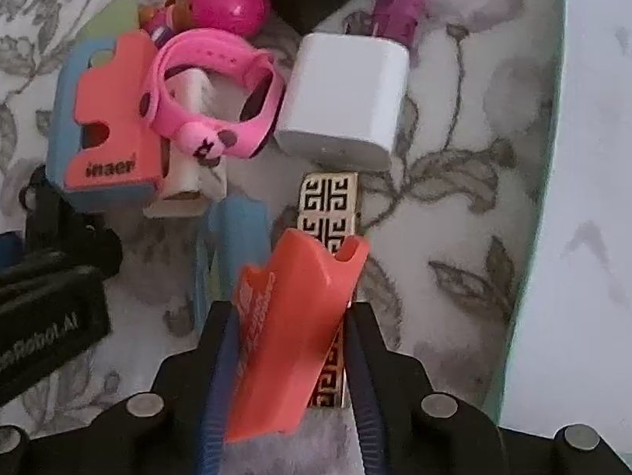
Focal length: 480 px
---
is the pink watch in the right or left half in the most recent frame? left
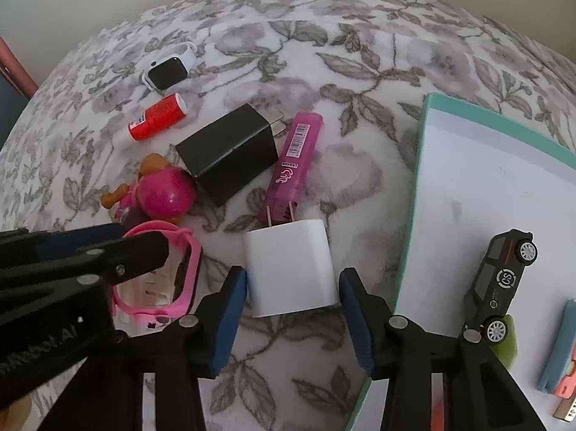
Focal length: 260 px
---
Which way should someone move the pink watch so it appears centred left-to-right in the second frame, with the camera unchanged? right
